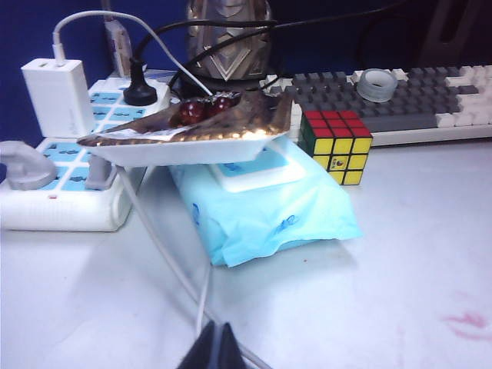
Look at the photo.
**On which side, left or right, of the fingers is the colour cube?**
Right

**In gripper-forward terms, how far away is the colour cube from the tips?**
23.4 cm

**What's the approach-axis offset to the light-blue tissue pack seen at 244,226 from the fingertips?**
13.6 cm

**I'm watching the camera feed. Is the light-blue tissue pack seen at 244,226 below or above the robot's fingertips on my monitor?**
Above

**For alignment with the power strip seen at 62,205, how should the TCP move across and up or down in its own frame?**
Left: 13.9 cm; down: 6.6 cm

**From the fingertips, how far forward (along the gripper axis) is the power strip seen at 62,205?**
16.3 cm

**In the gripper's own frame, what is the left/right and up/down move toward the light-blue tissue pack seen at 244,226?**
Right: 0.2 cm; down: 6.5 cm

